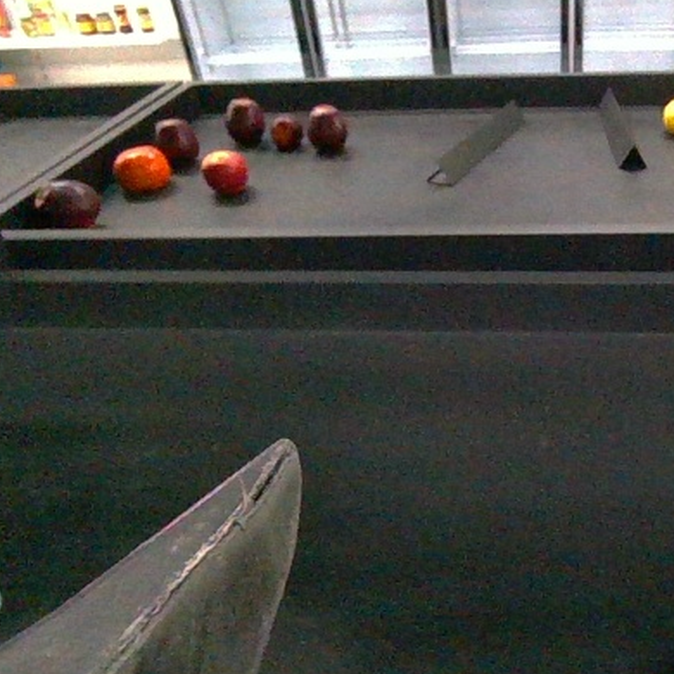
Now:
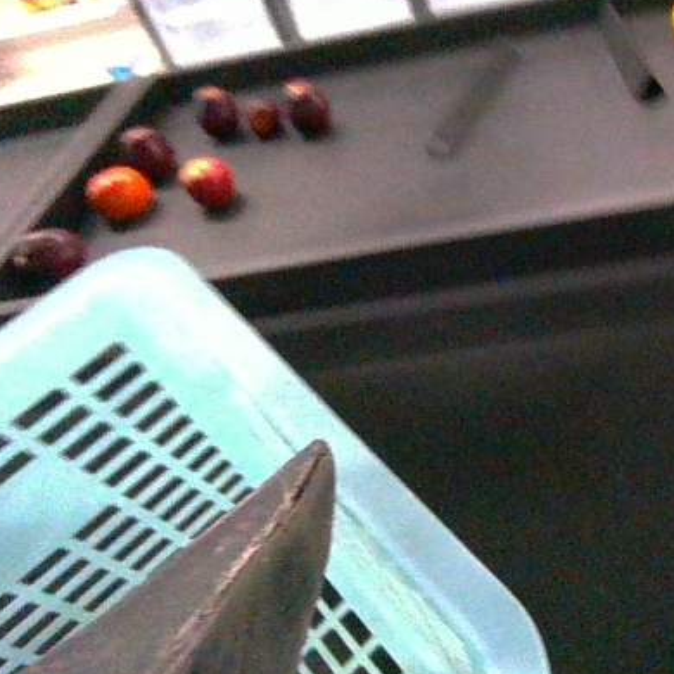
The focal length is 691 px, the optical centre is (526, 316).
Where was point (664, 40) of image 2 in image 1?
[653, 128]
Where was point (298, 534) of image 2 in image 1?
on the gripper
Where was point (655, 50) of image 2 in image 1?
[644, 133]
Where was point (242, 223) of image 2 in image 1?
[250, 209]
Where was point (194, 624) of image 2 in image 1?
on the gripper
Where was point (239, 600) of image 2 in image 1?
on the gripper
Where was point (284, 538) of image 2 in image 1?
on the gripper
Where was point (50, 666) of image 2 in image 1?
on the gripper
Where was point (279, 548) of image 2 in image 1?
on the gripper
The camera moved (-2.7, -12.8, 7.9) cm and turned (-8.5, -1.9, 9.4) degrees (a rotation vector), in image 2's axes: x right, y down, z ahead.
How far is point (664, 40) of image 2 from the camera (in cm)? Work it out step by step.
In image 1: (653, 128)
Lens distortion: small
With the camera's turn undone = (653, 128) rotated by (8.5, 1.9, -9.4) degrees = (641, -11)
Disparity in y = -11 - 40 = -51 px
Pixels from centre = -11 - 316 = -327 px
Depth = (focal length * move down - pixels from centre * move ahead) / disparity = (691 * (-12.8) - (-327) * 7.9) / (-51) = (-8844.8 - (-2583.3)) / (-51) = -6261.5 / (-51) = 122.8 cm
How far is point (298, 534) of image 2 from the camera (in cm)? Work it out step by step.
In image 1: it moves with the camera, so can't triangulate
Depth ~ 8.2 cm
